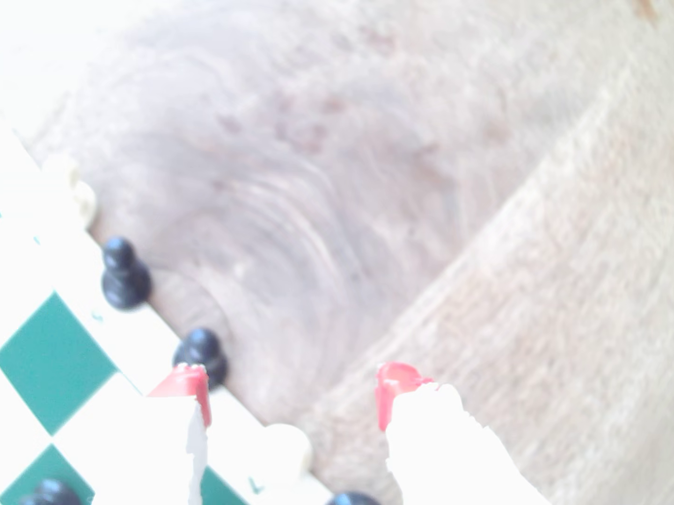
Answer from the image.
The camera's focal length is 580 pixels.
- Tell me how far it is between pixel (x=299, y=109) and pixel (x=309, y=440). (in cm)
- about 12.0 centimeters
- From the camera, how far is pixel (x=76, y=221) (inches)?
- about 7.3 inches
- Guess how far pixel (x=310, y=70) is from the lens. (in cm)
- about 22.0 centimeters
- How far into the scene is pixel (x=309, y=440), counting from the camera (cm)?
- about 17.9 centimeters
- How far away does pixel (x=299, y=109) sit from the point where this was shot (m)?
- about 0.214 meters
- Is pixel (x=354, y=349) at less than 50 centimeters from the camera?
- yes
